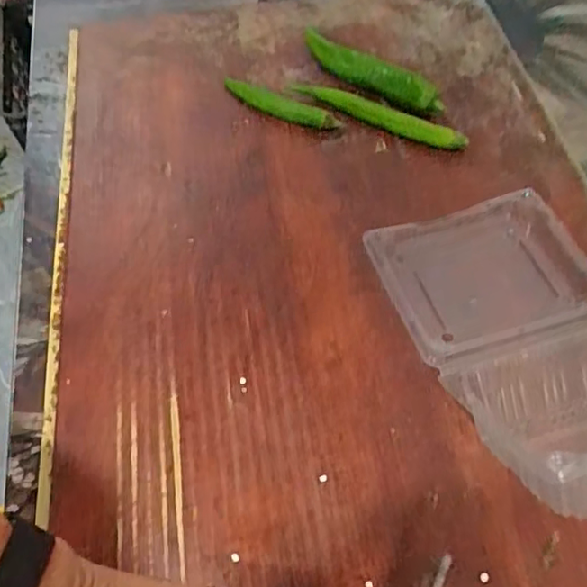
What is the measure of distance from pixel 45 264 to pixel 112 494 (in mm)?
194

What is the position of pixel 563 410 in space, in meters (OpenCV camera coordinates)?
(0.161, 0.070, 0.354)

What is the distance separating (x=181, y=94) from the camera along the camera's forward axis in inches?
21.74

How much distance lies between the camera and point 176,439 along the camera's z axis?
36.6 centimetres

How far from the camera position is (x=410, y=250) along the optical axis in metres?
0.432

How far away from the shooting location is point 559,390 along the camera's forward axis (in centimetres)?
35.8

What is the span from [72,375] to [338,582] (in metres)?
0.210

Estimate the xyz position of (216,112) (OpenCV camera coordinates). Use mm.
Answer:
(-70, -163, 537)

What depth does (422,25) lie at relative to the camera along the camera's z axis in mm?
594

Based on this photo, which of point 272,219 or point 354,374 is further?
point 272,219

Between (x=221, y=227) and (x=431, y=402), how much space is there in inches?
8.04

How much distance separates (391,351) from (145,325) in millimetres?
170

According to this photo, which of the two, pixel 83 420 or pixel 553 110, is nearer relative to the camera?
pixel 83 420

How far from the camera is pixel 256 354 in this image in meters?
0.393

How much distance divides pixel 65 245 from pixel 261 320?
17.0cm

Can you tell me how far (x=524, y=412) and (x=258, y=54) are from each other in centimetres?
40.8

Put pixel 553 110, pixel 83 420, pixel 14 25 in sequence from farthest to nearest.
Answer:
pixel 14 25 > pixel 553 110 > pixel 83 420

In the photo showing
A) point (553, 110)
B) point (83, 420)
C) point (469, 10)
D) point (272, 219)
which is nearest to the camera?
point (83, 420)

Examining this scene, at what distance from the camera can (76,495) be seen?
346mm

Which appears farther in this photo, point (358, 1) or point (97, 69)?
point (358, 1)

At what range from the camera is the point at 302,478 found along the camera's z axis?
34.4 cm

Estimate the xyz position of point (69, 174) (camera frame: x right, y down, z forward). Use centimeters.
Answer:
(-18.3, -9.8, 48.7)

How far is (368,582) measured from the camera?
312 millimetres
